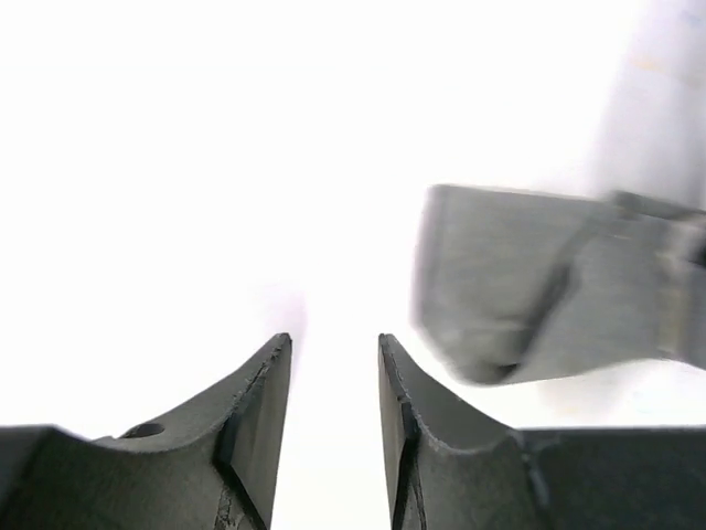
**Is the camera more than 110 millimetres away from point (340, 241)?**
yes

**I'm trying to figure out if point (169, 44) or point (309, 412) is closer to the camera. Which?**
Point (169, 44) is the nearer one.

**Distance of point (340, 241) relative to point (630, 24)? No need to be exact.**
182 millimetres

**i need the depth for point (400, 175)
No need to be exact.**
203 millimetres.

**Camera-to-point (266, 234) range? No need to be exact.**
Point (266, 234) sits about 196 millimetres away.

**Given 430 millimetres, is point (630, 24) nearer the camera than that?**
yes

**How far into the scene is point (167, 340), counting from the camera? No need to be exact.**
The depth is 195 millimetres.

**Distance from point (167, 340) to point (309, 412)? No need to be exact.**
Just about 77 millimetres.

